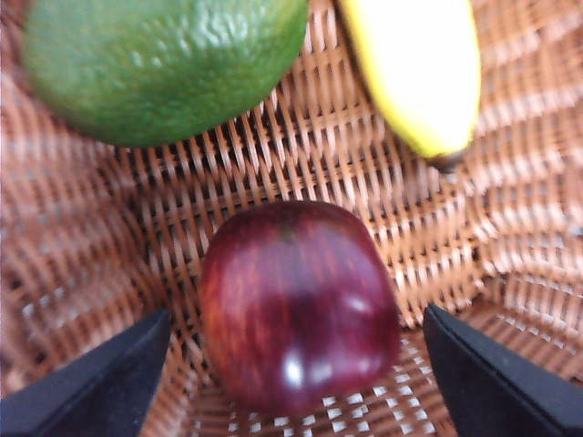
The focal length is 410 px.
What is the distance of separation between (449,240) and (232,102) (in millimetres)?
106

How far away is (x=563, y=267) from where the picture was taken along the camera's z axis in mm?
145

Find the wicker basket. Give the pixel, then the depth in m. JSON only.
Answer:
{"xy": [455, 219], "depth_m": 0.173}

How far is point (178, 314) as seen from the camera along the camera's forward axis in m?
0.16

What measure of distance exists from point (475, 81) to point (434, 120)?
17mm

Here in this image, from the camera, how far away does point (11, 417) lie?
71 mm

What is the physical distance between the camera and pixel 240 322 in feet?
0.37

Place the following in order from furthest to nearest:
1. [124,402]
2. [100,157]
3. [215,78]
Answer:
[100,157] → [215,78] → [124,402]

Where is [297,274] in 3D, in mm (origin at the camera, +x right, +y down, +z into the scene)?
(0, 15, 111)

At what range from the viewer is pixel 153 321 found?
4.41 inches

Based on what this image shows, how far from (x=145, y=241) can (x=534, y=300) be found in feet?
0.49

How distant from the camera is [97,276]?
0.14 meters

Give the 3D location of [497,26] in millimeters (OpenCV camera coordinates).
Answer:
(68, -66, 142)

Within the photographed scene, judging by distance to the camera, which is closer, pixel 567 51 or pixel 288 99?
pixel 567 51

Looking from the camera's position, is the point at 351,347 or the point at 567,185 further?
the point at 567,185

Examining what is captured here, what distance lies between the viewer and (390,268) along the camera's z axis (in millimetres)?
173

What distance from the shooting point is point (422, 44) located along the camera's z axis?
4.97 inches

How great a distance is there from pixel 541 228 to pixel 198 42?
0.13m
